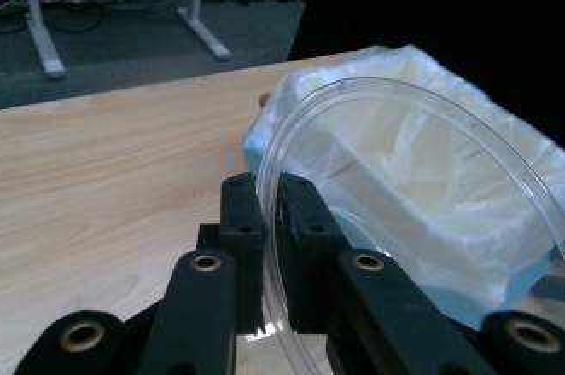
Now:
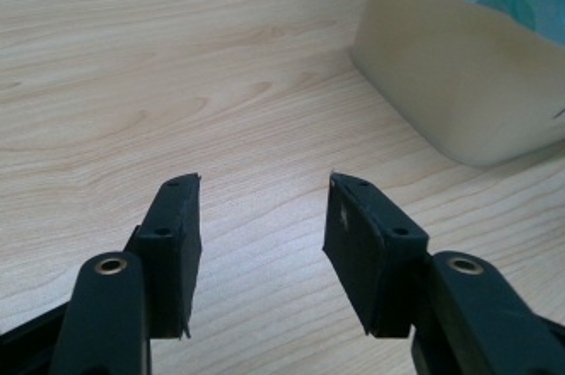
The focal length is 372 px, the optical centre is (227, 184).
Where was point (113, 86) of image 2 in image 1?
[49, 267]
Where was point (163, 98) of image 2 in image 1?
[97, 278]
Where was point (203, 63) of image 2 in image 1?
[133, 234]
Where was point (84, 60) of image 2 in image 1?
[20, 237]
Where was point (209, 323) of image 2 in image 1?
out of view
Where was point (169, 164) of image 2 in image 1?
hidden
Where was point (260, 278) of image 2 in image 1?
out of view
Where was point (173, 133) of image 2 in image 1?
hidden
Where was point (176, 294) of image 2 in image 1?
on the gripper
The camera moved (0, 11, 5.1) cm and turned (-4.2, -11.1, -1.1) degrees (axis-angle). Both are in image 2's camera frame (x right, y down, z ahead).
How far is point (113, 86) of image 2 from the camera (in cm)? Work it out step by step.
Same point in image 1: (49, 267)
Lens distortion: small
With the camera's turn undone = (49, 267) rotated by (4.2, 11.1, 1.1) degrees = (131, 232)
Disparity in y = 232 - 86 = 146 px
Pixels from centre = 232 - 184 = 48 px
Depth = (focal length × move down - pixels from centre × move ahead) / disparity = (372 × 11 - 48 × 5.1) / 146 = (4092 - 244.8) / 146 = 3847.2 / 146 = 26.4 cm
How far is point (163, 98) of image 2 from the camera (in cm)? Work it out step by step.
Same point in image 1: (97, 278)
Lens distortion: small
With the camera's turn undone = (97, 278) rotated by (4.2, 11.1, 1.1) degrees = (174, 244)
Disparity in y = 244 - 98 = 146 px
Pixels from centre = 244 - 184 = 60 px
Depth = (focal length × move down - pixels from centre × move ahead) / disparity = (372 × 11 - 60 × 5.1) / 146 = (4092 - 306) / 146 = 3786 / 146 = 25.9 cm
